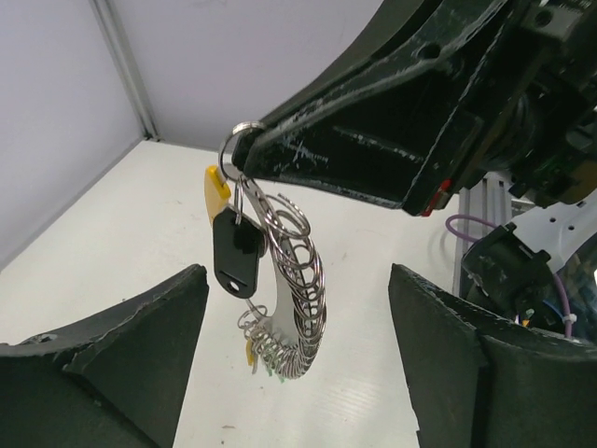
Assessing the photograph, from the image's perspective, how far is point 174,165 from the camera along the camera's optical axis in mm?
775

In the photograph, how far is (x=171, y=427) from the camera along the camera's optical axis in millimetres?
109

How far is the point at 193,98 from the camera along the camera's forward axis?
796 mm

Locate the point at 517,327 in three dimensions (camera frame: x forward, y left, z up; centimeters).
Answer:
(8.5, -5.1, -2.3)

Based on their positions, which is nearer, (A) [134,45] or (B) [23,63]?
(B) [23,63]

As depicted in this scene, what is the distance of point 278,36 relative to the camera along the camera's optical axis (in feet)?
2.12

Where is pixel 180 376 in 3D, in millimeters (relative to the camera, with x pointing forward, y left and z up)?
(116, 38, -47)

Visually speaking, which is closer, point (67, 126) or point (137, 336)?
point (137, 336)

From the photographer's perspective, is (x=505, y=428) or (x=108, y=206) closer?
(x=505, y=428)

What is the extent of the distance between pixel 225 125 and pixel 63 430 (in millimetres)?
811

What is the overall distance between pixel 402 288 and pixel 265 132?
0.240ft

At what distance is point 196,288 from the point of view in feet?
0.43

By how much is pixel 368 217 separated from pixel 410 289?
53.2 cm

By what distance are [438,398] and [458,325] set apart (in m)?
0.02

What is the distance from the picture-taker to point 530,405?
5.8 centimetres

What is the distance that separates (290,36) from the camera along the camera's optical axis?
638mm

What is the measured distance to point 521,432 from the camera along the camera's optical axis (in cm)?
6.3
